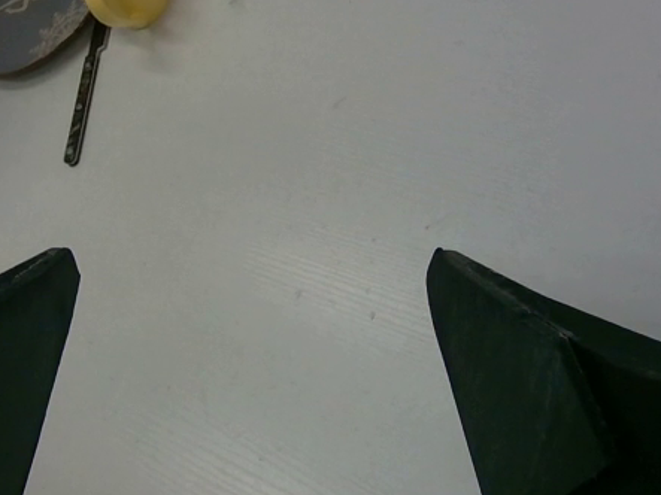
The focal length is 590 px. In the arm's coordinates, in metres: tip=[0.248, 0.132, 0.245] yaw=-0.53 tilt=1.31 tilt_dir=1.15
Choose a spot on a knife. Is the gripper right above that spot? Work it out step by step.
Knife: at (82, 108)
Where the gripper would land: (408, 368)
Offset right in the image ≈ -0.271 m
Offset up in the image ≈ 0.243 m
Image right, in the arm's axes = (cos(yaw), sin(yaw)) = (cos(-0.53), sin(-0.53)) = (0.863, -0.506)
Image up, in the arm's axes = (-sin(yaw), cos(yaw)) = (0.506, 0.863)
Move = offset right × image right + offset up × image up = -0.271 × (0.863, -0.506) + 0.243 × (0.506, 0.863) = (-0.111, 0.347) m
New position = tip + move = (0.248, 0.132) + (-0.111, 0.347) = (0.137, 0.479) m
Distance to move = √((-0.111)² + 0.347²) = 0.364 m
Lined up (within 0.02 m)? 0.364 ≥ 0.02, so no
